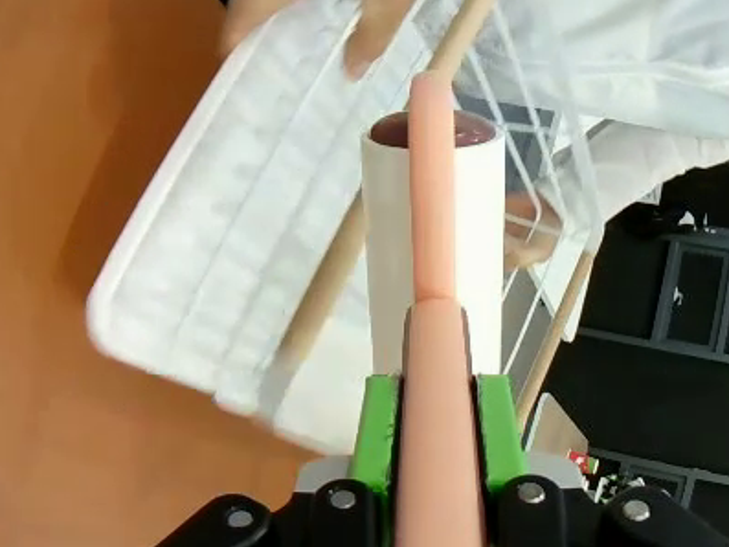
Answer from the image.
- point (684,349) z distance from camera: 4.358 m
- point (450,178) z distance from camera: 0.151 m
- point (684,349) to point (544,500) straight line: 4.840 m
- depth reading for point (52,401): 0.380 m
- point (544,500) z distance from camera: 0.098 m
- point (707,419) camera depth: 4.140 m
- point (643,353) z-depth: 4.479 m
